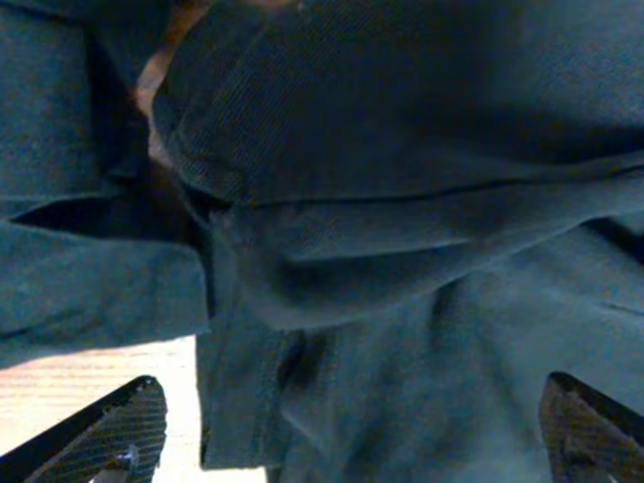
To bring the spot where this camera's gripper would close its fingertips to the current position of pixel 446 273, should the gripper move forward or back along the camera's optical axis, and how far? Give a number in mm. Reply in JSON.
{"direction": "forward", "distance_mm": 30}

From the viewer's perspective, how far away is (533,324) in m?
0.155

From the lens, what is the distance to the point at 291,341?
0.160 m

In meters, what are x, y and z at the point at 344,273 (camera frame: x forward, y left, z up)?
(0.122, -0.006, -0.009)

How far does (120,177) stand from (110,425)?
0.257 feet

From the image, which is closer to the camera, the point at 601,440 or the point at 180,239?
the point at 601,440

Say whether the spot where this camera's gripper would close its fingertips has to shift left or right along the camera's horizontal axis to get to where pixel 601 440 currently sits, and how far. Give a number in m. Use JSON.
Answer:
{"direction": "right", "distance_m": 0.043}

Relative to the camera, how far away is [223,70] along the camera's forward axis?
103 millimetres

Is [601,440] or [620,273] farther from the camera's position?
[620,273]

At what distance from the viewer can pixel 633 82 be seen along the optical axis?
12.3cm

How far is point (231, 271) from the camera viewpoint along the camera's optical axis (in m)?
0.154

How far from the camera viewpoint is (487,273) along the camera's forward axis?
0.147 m

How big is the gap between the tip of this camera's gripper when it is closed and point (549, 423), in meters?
0.045

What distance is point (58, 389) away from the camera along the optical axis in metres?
0.171

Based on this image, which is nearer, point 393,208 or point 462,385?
point 393,208

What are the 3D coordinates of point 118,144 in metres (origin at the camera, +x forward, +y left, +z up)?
(0.130, 0.059, 0.028)

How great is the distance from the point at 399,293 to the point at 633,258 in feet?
0.265

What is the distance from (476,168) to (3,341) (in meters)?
0.160

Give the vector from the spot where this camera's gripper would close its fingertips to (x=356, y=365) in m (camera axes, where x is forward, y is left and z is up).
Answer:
(0.062, -0.009, -0.011)

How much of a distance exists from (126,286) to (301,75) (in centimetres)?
9.1

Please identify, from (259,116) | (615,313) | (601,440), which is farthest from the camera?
(615,313)

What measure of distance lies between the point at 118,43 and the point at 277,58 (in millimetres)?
46

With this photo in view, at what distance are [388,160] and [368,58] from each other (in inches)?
1.04

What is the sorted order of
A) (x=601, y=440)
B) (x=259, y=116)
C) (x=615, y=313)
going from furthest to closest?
(x=615, y=313) → (x=259, y=116) → (x=601, y=440)

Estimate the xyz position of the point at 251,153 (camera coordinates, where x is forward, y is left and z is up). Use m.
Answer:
(0.103, 0.016, 0.021)

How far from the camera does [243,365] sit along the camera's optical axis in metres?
0.163

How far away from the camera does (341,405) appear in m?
0.160
